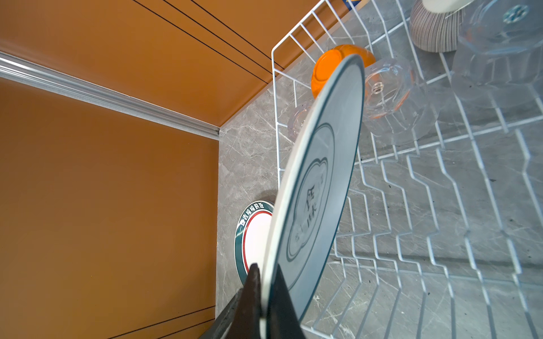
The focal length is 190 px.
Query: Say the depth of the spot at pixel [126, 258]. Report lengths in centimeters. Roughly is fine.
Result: ~55 cm
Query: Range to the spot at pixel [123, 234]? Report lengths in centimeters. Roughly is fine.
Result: ~55 cm
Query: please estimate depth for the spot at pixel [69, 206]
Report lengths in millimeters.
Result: ~498 mm
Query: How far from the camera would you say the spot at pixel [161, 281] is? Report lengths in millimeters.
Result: ~585 mm
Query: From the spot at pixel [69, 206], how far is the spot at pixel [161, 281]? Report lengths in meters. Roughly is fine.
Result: ~0.32 m
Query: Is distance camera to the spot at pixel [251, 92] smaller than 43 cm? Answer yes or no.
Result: no
